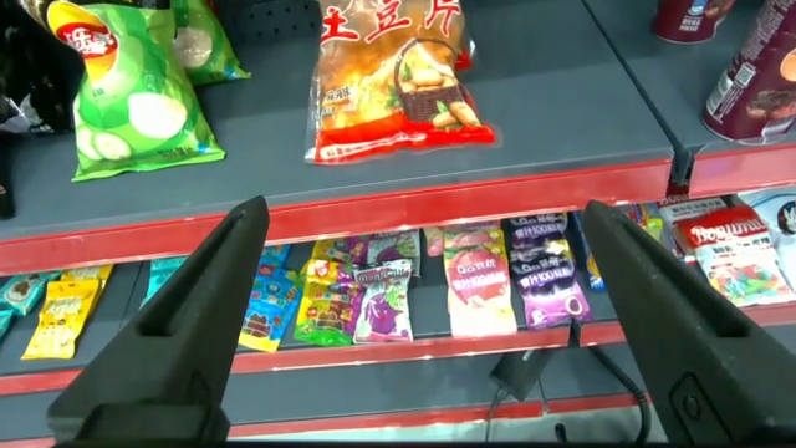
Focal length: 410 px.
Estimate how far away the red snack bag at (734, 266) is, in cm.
68.7
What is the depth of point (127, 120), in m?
0.39
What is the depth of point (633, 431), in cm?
100.7
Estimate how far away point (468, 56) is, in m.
0.47
